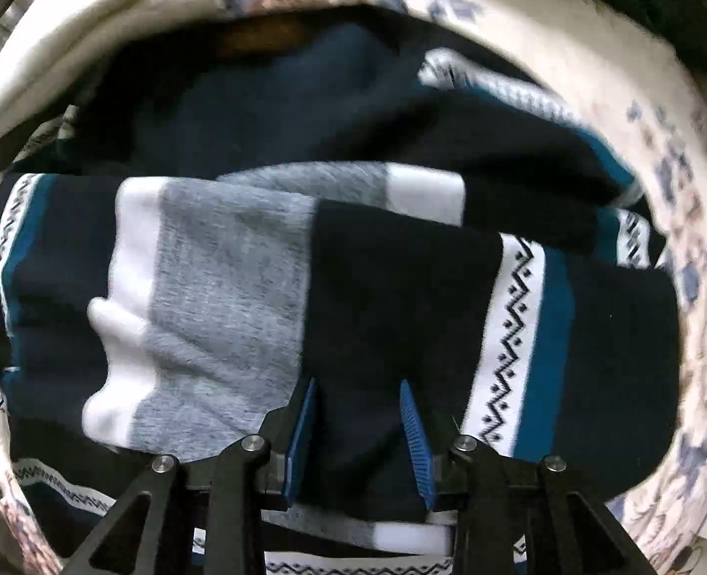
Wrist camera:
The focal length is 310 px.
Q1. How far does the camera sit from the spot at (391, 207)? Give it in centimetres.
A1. Looks like 11.0 centimetres.

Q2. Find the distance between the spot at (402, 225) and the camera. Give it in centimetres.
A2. Roughly 10.7 centimetres from the viewpoint.

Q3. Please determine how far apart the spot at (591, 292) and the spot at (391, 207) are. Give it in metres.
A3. Roughly 0.099 metres.

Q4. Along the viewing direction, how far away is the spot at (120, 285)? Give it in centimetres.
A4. Looks like 11.0 centimetres.

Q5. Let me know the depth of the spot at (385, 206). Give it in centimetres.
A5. That's 11.0 centimetres.

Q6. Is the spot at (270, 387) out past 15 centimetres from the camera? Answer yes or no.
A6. no

